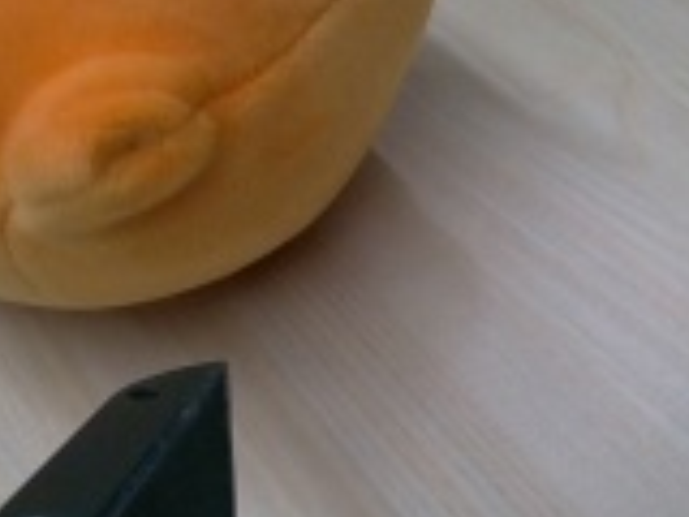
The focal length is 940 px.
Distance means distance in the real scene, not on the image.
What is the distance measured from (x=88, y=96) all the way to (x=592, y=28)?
150 mm

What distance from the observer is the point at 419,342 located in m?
0.19

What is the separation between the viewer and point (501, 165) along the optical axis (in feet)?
0.71

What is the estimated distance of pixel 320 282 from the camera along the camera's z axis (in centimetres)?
20.3

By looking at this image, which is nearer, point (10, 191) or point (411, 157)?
point (10, 191)

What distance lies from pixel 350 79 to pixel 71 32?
4.6cm

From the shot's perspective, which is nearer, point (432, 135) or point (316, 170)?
point (316, 170)

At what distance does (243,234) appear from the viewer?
168mm

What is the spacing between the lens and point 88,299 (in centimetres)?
17.0

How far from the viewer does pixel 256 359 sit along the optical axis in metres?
0.19

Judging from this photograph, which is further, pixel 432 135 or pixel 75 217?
pixel 432 135

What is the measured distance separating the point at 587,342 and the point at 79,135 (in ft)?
0.33

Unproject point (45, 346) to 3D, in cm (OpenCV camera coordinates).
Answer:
(-6.2, 1.9, 20.4)

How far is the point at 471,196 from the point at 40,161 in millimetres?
100

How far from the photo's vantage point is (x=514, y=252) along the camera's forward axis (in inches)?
7.85

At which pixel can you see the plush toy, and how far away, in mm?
(53, 49), 145 mm

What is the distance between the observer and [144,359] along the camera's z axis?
0.647 feet

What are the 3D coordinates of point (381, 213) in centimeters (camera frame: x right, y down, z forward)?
(0.9, -1.0, 21.4)
